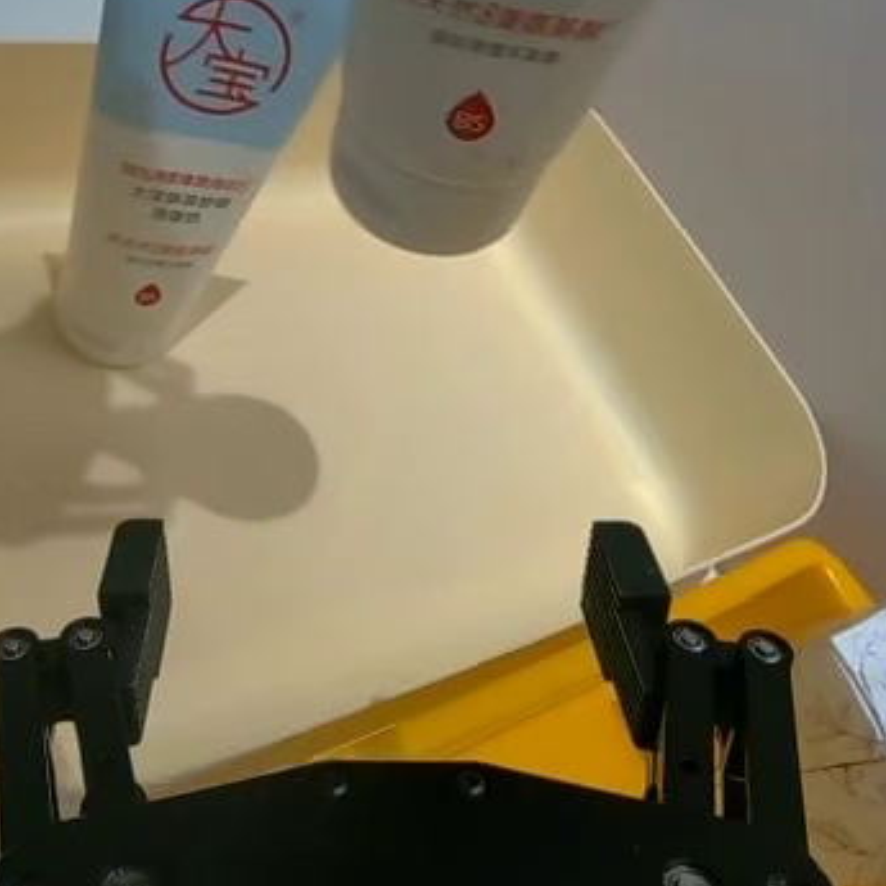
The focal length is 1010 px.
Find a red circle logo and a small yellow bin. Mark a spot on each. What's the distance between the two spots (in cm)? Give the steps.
Red circle logo: pixel (224, 55), depth ≈ 29.0 cm
Small yellow bin: pixel (538, 710), depth ≈ 28.8 cm
Difference in the image plane ≈ 20.8 cm
Depth difference = 29.0 - 28.8 = 0.2 cm
Total distance = √(difference in the image plane² + depth difference²) = √(20.8² + 0.2²) = 20.8 cm
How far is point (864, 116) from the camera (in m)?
0.366
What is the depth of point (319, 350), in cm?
42.8
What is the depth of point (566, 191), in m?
0.480
